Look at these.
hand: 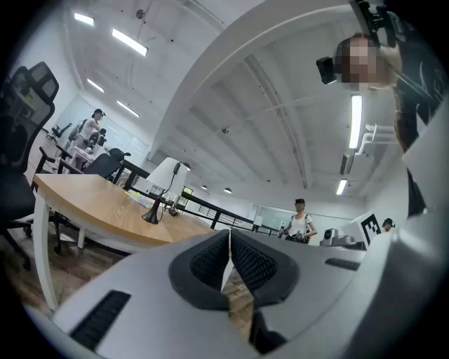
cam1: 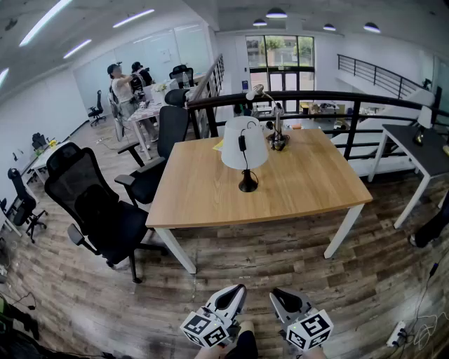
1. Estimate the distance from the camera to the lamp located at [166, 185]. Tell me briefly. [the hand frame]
Somewhere near 1.6 feet.
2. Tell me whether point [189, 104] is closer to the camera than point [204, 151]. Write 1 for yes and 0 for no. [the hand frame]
1
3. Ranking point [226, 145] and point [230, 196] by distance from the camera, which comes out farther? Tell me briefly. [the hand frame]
The farther one is point [230, 196].
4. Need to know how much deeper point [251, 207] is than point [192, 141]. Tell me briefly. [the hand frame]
Around 4.1 feet, I think.
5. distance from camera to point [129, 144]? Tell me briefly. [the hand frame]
It's 13.4 feet away.
